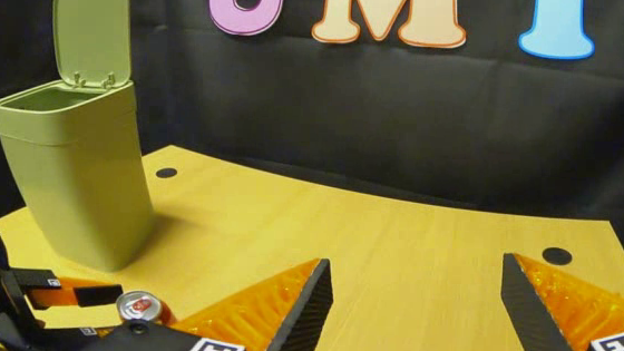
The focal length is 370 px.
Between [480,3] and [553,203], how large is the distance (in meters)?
0.524

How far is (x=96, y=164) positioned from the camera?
0.431 m

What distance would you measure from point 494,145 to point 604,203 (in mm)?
316

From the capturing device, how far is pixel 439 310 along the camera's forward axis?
0.423 m

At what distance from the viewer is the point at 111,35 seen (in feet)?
1.593

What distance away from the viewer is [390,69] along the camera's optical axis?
0.737 m

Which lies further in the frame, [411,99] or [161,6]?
[161,6]

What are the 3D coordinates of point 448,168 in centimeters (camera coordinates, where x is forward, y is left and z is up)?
(75.9, -29.6, 1.5)

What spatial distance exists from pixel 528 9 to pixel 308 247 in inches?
25.72

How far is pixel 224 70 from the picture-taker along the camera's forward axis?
93.7 cm

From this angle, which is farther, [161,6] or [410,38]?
[161,6]

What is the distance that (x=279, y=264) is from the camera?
0.533 m

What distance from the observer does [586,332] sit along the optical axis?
0.073m

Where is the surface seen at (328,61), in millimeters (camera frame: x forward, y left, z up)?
(796, -30, 291)

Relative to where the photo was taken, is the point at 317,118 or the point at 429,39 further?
the point at 317,118

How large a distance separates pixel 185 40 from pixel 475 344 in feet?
3.489

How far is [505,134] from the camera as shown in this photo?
67.2 cm
